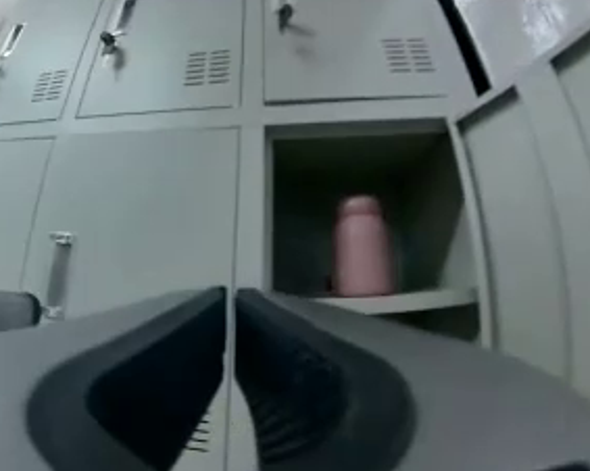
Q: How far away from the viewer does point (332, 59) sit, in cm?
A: 38.7 cm.
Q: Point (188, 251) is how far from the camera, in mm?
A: 353 mm.
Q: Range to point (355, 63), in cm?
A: 38.8 cm.
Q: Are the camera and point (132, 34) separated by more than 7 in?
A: Yep.
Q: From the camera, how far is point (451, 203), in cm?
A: 48.7 cm.
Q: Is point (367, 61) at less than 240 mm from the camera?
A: Nope.
